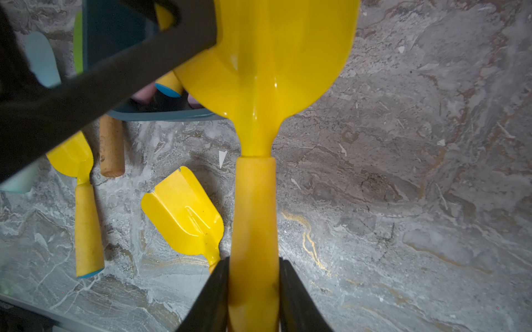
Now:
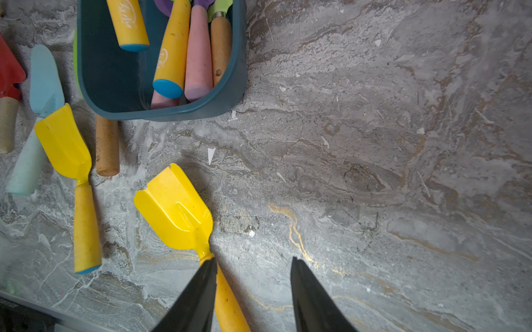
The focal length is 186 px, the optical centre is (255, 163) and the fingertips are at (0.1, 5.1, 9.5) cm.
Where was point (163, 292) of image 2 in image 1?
[169, 296]
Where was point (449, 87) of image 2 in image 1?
[472, 99]
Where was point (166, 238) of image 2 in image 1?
[174, 242]
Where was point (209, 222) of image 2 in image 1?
[219, 227]
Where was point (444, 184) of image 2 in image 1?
[463, 197]
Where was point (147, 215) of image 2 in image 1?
[154, 219]
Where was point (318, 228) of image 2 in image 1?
[333, 237]
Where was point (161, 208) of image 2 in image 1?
[169, 212]
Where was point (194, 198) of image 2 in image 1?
[204, 202]
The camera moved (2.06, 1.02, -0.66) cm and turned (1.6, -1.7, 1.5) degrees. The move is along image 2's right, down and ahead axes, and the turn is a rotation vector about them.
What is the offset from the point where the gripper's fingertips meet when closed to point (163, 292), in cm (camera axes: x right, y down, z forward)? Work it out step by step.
Same point in image 1: (169, 296)
Lens distortion: small
Without the rotation = (169, 296) rotated by (-1.6, 1.7, -1.5) degrees = (177, 304)
Shift in x = 177 - 163 = 14 px
Pixels from centre = 177 - 255 = -78 px
Depth = (focal length × move right - pixels from centre × move ahead) / shift = (186 × 2.06 - (-78) × (-0.66)) / 14 = (383.16 - 51.48) / 14 = 331.68 / 14 = 23.7 cm
Right of the camera ≈ -11.7 cm
Down from the camera ≈ 15.3 cm
From the fingertips = (right, down, depth) - fingertips = (-11.7, 15.3, 23.7) - (0.1, 5.1, 9.5) = (-11.8, 10.2, 14.2) cm
Between the fingers? no
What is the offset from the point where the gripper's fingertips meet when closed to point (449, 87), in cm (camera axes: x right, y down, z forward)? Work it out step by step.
Same point in image 1: (472, 99)
Lens distortion: small
Without the rotation = (472, 99) rotated by (-1.6, 1.7, -1.5) degrees = (481, 97)
Shift in x = 481 - 449 = 32 px
Pixels from centre = 481 - 255 = 226 px
Depth = (focal length × move right - pixels from centre × move ahead) / shift = (186 × 2.06 - 226 × (-0.66)) / 32 = (383.16 - (-149.16)) / 32 = 532.32 / 32 = 16.6 cm
Right of the camera ≈ 17.4 cm
Down from the camera ≈ -6.4 cm
From the fingertips = (right, down, depth) - fingertips = (17.4, -6.4, 16.6) - (0.1, 5.1, 9.5) = (17.3, -11.5, 7.1) cm
Between the fingers? no
